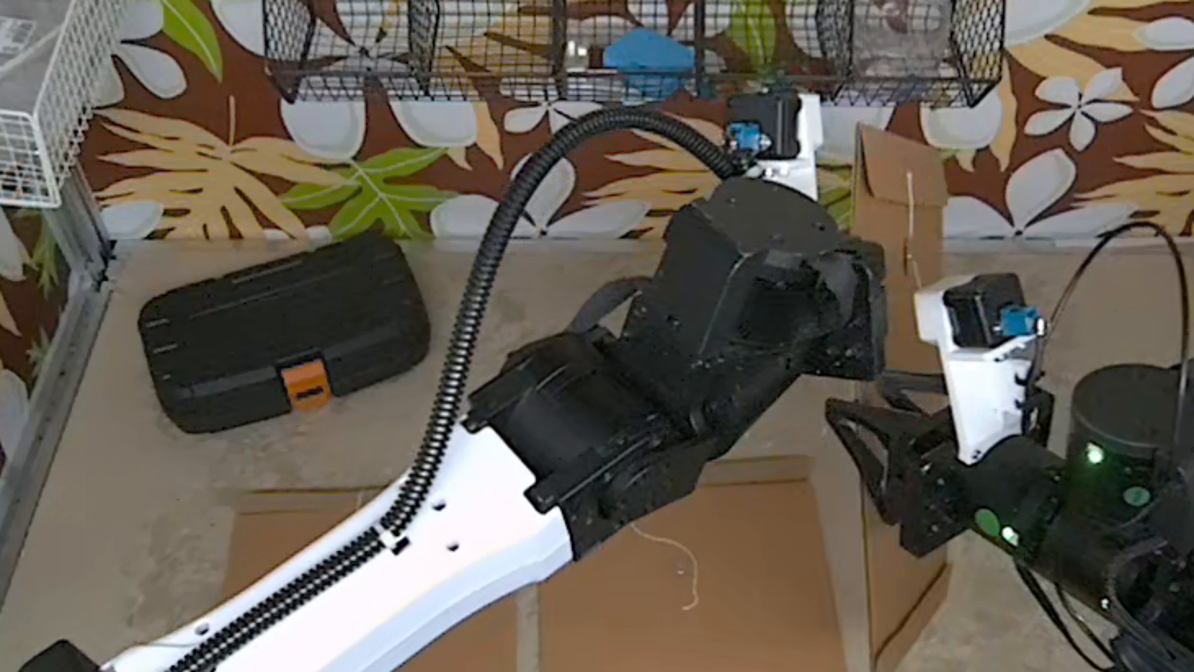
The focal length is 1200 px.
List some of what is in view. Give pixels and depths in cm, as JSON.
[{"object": "blue object in basket", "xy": [652, 66], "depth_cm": 95.3}]
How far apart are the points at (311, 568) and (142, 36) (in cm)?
78.2
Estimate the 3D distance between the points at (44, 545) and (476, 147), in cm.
53.5
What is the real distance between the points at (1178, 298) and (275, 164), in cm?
92.5
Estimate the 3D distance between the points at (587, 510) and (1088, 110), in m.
0.863
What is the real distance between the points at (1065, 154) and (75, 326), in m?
1.020
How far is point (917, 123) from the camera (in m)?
1.162
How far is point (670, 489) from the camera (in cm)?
51.3
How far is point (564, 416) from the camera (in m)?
0.493
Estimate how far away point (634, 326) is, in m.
0.525
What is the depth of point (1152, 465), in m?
0.506
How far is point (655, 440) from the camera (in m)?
0.485
